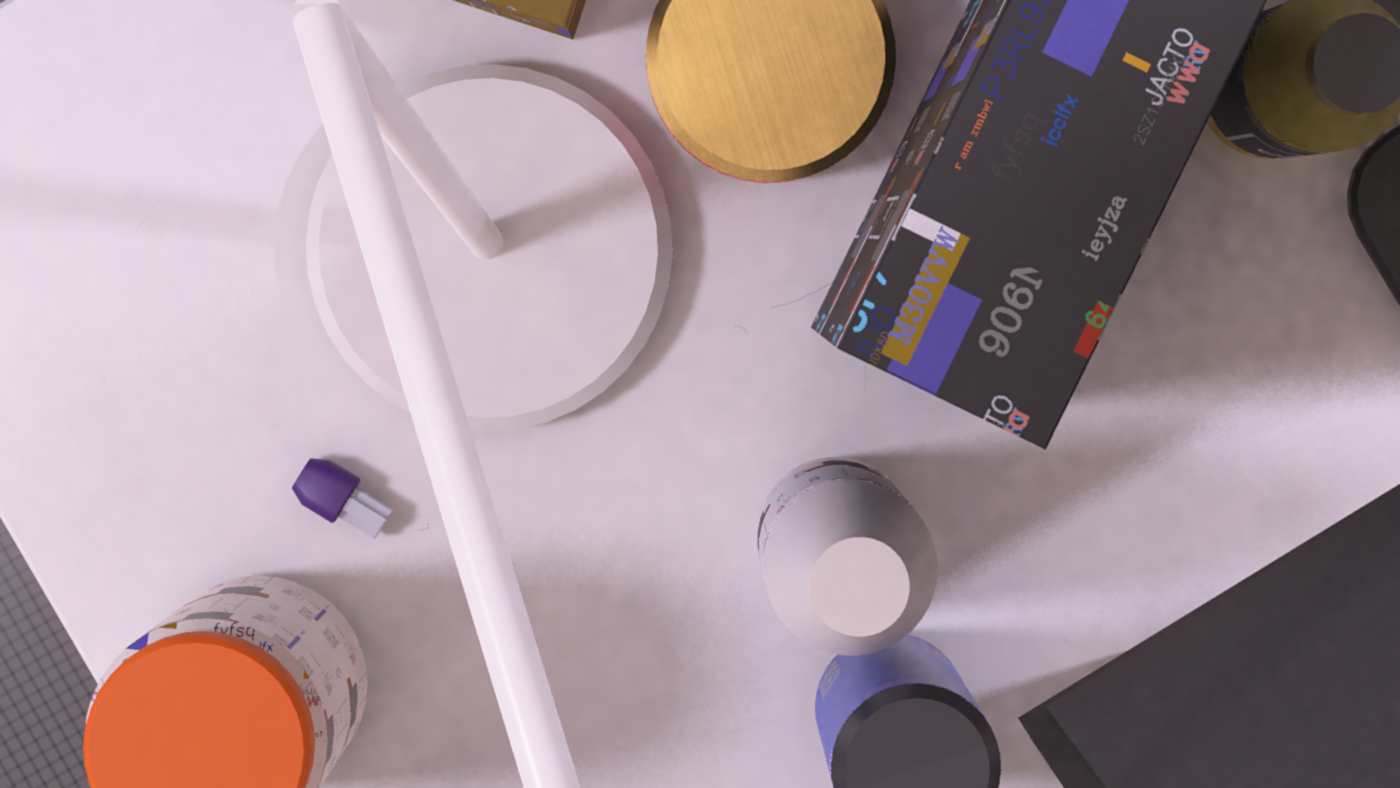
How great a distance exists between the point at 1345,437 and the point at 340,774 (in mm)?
373

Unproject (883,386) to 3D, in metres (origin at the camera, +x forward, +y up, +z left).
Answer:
(1.104, 0.003, -0.064)

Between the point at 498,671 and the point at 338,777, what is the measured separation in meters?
0.423

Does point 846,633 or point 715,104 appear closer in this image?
point 846,633

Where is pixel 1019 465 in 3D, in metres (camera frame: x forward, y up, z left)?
(1.106, -0.025, -0.112)

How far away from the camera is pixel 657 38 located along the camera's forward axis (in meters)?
1.063

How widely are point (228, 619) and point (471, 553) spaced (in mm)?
292

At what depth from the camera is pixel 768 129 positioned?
1.064 meters

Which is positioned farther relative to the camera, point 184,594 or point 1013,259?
point 184,594

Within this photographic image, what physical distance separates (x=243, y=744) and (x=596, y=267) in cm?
22.0

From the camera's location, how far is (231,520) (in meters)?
1.106

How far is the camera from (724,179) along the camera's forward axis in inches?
43.31

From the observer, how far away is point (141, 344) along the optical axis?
3.617ft

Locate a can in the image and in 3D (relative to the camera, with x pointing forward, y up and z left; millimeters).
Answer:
(903, 722), at (975, -102, -63)

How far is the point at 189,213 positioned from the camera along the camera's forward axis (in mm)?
1100

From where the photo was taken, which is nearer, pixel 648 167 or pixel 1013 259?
pixel 1013 259

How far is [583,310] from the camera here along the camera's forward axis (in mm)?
1084

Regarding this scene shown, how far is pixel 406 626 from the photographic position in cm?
110.8
